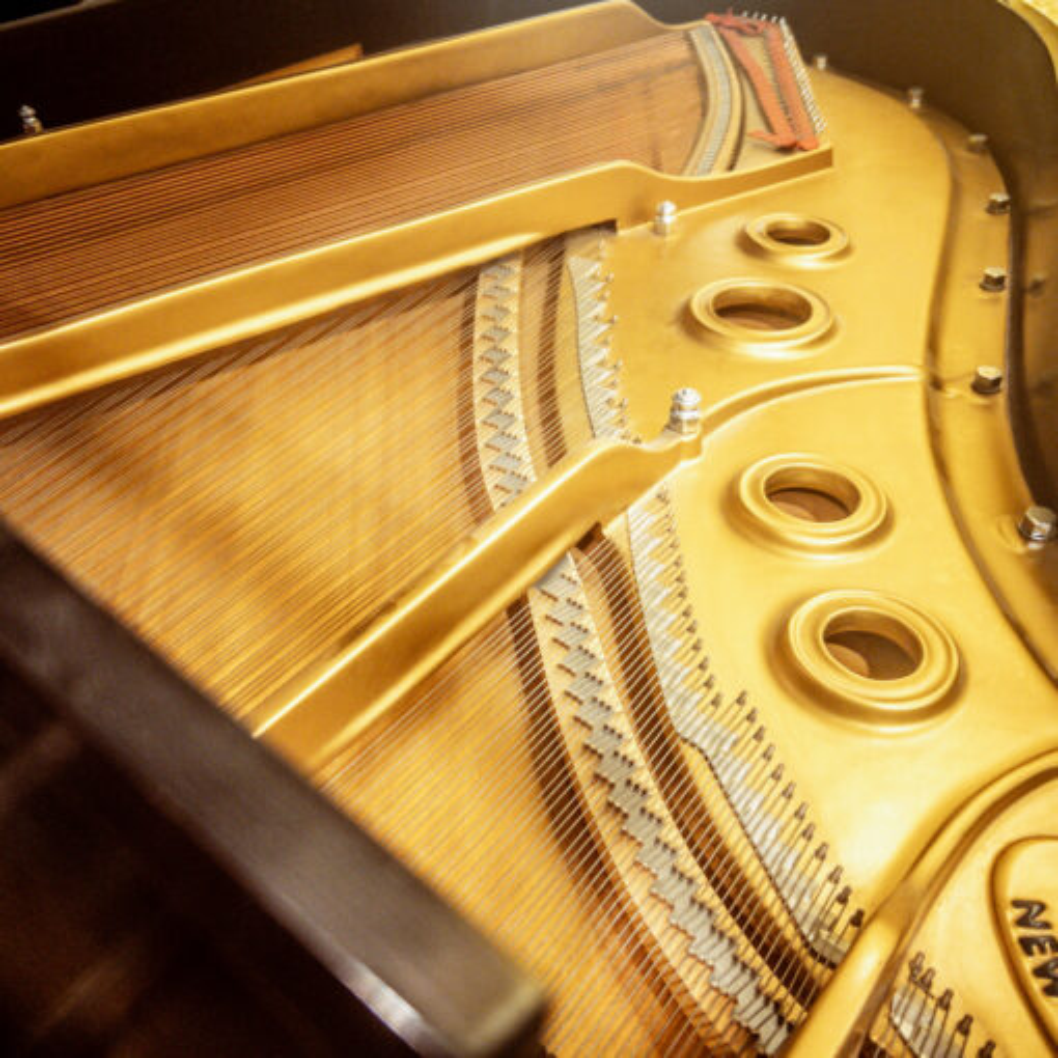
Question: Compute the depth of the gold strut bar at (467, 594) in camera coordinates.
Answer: 120.2 centimetres

